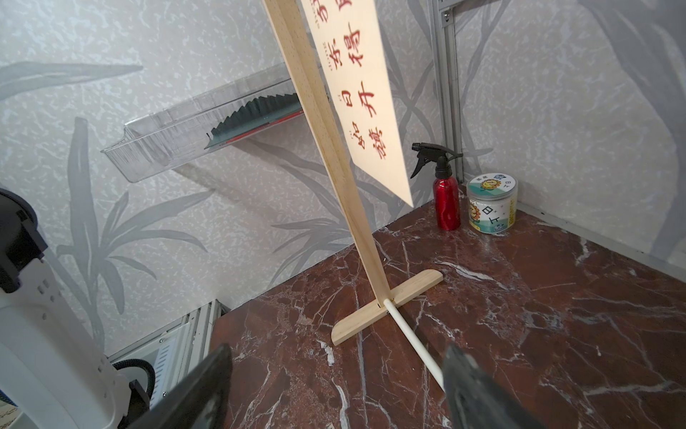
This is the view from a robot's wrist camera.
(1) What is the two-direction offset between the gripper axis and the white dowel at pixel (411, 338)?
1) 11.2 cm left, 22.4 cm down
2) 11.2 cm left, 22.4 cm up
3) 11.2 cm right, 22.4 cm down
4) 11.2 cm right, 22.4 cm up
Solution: 3) 11.2 cm right, 22.4 cm down
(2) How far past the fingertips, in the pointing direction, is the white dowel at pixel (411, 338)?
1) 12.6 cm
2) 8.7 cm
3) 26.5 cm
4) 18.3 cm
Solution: 4) 18.3 cm
